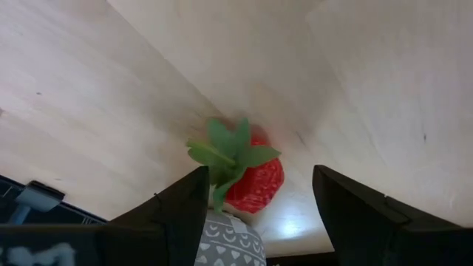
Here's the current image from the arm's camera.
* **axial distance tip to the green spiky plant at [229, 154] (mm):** 8
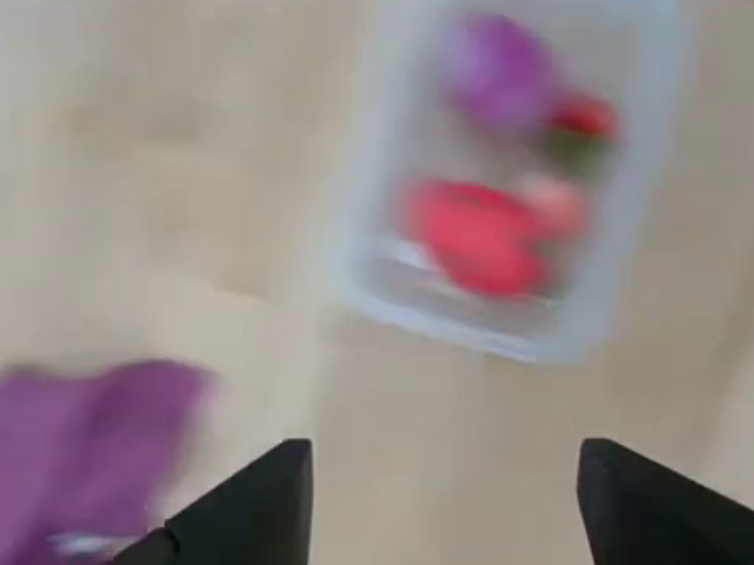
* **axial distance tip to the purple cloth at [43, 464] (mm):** 221
